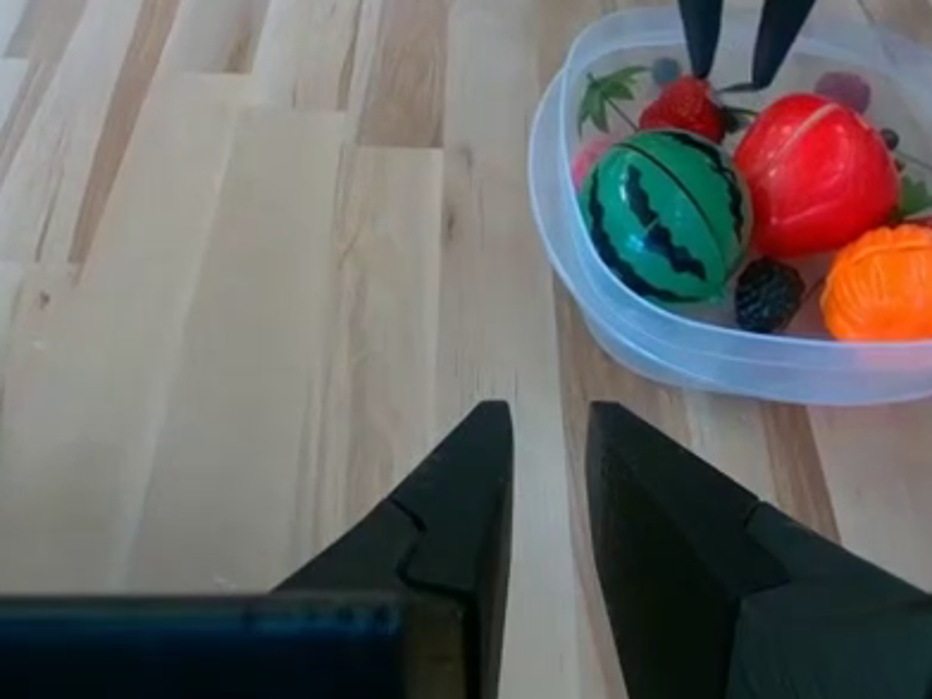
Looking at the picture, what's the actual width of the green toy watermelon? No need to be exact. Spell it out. Five centimetres.
